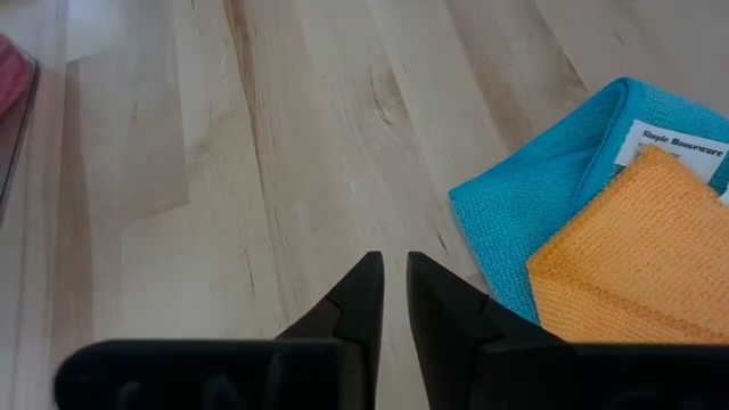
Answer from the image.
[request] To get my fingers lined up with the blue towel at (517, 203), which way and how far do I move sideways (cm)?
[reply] 5.8 centimeters right
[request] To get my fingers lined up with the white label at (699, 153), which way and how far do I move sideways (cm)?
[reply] 12.4 centimeters right
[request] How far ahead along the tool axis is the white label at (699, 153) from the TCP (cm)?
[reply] around 5.0 centimeters
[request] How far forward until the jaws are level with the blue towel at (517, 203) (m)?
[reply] around 0.061 meters
